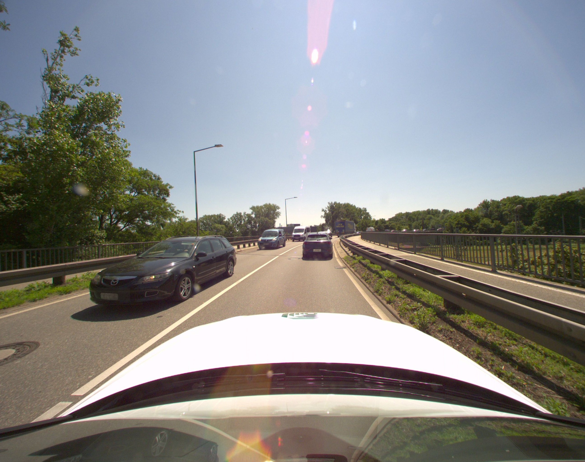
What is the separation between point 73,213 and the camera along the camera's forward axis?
9482mm

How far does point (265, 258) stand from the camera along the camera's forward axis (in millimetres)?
13007

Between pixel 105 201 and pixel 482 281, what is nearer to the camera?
pixel 482 281

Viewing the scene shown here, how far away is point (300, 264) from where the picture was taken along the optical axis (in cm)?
1022

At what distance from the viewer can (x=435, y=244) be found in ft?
28.9

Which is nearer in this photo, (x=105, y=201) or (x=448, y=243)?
(x=448, y=243)

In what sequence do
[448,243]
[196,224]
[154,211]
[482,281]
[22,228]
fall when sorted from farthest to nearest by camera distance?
[196,224] > [154,211] > [22,228] > [448,243] > [482,281]

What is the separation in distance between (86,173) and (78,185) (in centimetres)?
100

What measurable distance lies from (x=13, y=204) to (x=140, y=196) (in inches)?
310

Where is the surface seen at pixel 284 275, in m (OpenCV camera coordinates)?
(-0.45, 1.60, 7.81)

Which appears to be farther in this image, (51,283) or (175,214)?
(175,214)

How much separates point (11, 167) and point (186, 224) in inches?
362

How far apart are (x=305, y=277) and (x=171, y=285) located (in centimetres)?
391

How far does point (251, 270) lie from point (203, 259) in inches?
123

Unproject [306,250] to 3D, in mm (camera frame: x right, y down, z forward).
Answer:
(523, 1085, 11669)

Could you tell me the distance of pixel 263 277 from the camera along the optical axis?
7429 mm

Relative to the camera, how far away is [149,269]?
475cm

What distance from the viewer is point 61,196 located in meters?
8.60

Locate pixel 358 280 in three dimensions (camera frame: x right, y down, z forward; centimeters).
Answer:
(191, 153, 673)

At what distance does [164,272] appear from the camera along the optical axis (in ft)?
16.0

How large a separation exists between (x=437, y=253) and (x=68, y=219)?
1506 centimetres

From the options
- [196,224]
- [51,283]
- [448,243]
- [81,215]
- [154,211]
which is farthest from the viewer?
[196,224]

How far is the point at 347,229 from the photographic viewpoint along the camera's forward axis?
5372 centimetres
